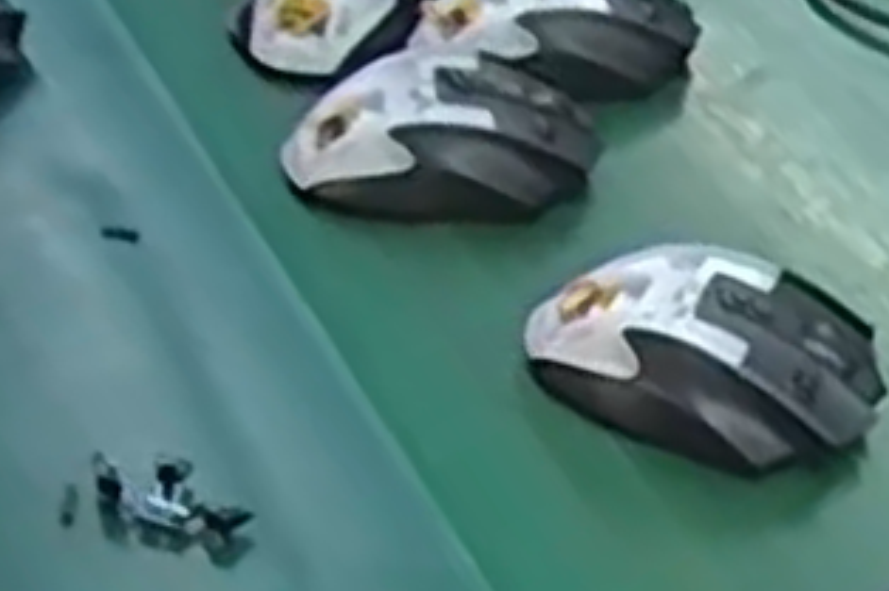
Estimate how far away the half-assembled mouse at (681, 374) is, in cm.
62.1
